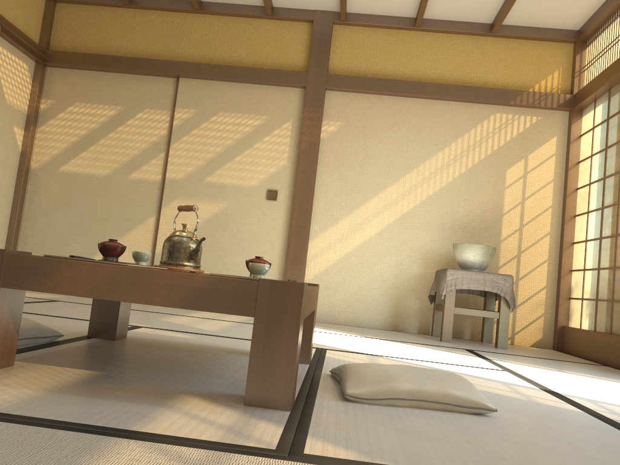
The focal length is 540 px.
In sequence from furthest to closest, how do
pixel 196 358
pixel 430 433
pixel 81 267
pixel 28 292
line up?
pixel 28 292, pixel 196 358, pixel 81 267, pixel 430 433

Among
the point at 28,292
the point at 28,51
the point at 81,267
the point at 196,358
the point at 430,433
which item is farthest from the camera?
the point at 28,51

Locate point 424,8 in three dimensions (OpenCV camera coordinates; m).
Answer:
(1.02, -2.01, 4.82)

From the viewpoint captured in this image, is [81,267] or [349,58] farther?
[349,58]

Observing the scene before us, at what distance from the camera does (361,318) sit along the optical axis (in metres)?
4.99

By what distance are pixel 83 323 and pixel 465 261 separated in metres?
2.99

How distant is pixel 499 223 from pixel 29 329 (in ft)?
13.5

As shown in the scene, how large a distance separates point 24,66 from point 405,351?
14.8 feet

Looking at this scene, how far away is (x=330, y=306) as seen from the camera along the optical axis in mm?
5019

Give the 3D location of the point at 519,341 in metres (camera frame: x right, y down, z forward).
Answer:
(1.91, 0.99, 4.89)

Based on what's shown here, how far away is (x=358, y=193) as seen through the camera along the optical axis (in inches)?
201

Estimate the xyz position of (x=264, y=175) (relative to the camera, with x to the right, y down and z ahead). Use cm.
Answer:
(-44, -55, 519)

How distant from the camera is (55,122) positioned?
5.39 metres

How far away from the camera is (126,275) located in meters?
1.52

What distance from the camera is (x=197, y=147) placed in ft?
17.2

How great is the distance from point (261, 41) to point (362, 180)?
171 cm

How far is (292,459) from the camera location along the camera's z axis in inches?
42.3

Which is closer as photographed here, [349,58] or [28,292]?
[28,292]

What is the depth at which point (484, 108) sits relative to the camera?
512 centimetres

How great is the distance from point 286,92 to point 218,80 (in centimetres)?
69

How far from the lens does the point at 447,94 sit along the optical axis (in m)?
5.08

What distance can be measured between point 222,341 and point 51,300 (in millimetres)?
1971

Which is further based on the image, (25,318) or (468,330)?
(468,330)
